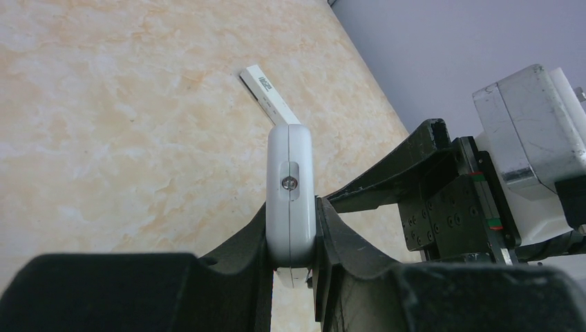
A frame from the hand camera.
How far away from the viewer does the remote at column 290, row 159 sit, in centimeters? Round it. About 11 cm
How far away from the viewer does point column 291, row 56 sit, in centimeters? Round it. About 62 cm
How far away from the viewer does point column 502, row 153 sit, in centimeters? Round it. About 10 cm
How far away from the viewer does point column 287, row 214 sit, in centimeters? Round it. About 10 cm
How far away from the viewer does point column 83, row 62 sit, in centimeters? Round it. About 35 cm
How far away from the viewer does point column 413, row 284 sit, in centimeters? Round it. About 4 cm
